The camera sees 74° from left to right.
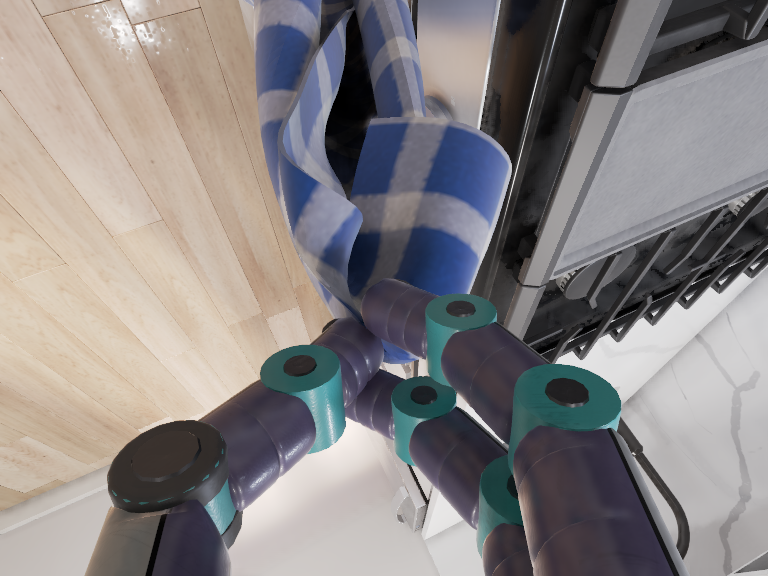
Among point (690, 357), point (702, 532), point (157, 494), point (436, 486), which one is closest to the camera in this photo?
point (157, 494)

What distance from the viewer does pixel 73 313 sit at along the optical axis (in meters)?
1.556

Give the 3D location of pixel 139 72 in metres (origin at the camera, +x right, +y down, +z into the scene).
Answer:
(-0.524, -0.461, 1.093)

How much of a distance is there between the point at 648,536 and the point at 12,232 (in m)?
1.537

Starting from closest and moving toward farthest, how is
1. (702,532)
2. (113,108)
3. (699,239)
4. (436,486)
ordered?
(436,486) → (699,239) → (113,108) → (702,532)

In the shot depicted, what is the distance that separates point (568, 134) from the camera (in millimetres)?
338

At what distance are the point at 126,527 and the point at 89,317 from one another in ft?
5.813

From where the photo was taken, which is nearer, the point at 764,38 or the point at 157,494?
the point at 157,494

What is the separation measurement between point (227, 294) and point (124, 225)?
1.591ft

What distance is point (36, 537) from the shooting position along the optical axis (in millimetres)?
2256

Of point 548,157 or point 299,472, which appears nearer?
point 548,157

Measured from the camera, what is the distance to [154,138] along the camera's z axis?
1226 millimetres

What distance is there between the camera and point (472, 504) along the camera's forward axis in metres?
0.086

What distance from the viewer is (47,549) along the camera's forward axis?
7.312 ft

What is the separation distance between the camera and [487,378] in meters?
0.082

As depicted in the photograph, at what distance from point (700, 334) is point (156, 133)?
1.345 meters

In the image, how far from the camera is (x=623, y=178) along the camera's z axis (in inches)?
14.02

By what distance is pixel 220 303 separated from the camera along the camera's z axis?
1826 millimetres

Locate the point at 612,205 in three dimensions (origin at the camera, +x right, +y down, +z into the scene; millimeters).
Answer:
(171, -62, 382)

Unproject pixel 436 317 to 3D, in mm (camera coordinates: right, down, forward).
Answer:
(10, 6, 95)

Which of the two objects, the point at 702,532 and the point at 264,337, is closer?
the point at 702,532

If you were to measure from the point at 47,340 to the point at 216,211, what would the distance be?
69.3 cm

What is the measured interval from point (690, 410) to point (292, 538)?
169.5cm
